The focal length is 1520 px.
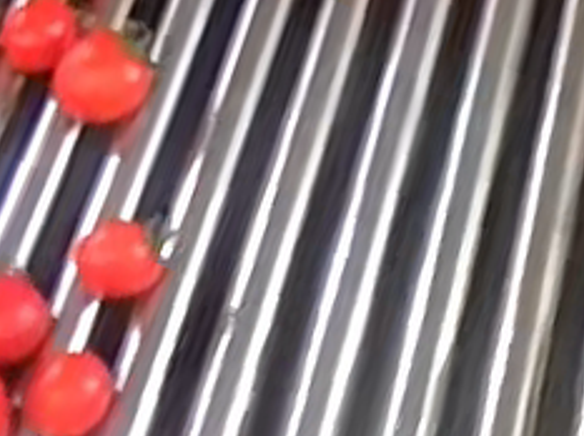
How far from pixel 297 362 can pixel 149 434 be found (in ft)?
0.179

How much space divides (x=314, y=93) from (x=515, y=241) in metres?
0.102

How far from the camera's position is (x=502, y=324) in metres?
0.520

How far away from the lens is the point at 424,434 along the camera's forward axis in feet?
1.659

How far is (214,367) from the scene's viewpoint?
53.1cm

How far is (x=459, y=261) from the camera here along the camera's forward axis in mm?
534

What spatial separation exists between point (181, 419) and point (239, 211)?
0.081 meters

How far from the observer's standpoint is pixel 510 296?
20.63 inches

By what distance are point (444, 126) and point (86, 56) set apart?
0.449ft

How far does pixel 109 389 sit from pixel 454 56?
0.180 meters

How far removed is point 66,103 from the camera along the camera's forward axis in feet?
1.889

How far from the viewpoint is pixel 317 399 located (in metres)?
0.519

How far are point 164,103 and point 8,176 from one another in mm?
65

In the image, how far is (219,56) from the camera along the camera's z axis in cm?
59.2

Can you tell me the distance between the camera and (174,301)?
54.5 centimetres

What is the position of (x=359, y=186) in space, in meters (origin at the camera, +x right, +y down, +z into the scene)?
(0.025, -0.011, 0.557)

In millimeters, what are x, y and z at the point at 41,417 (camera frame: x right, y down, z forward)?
(-81, 64, 508)

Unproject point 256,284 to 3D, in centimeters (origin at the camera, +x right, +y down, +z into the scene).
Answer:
(-1.2, 2.3, 54.5)
